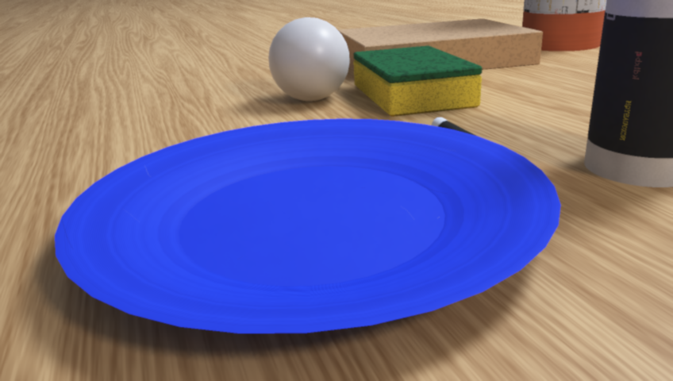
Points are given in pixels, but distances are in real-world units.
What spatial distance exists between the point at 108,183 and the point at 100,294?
0.337 ft

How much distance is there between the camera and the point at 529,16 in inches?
24.47

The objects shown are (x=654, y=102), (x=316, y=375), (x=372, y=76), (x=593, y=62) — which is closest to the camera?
(x=316, y=375)

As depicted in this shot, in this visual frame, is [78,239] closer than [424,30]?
Yes

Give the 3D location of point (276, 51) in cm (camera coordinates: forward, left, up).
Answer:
(42.6, 4.7, 10.9)

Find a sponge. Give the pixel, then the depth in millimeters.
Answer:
(417,80), 395 millimeters

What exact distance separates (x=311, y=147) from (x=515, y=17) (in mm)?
717

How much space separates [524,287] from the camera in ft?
0.64

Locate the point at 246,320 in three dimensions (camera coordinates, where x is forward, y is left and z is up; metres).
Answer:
(0.157, 0.026, -0.037)

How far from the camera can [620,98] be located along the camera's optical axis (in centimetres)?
26.1

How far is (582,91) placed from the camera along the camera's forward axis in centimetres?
44.1

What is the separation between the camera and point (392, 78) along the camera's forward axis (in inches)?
15.33

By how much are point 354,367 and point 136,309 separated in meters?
0.07

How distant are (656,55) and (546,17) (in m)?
0.39

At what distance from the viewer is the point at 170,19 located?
1190 mm

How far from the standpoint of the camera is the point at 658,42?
0.24m

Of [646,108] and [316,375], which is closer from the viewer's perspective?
[316,375]

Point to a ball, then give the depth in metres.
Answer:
(309,59), 0.416 metres

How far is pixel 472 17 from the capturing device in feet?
3.11
